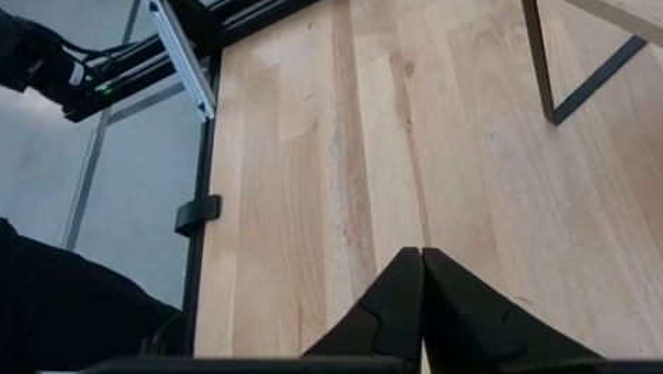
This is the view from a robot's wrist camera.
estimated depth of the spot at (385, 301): 7.5 centimeters
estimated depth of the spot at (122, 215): 204.1 centimeters
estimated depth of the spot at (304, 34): 52.0 centimeters
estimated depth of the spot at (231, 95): 54.2 centimeters
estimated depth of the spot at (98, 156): 236.5 centimeters
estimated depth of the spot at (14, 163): 281.2 centimeters
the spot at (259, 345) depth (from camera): 37.8 centimeters
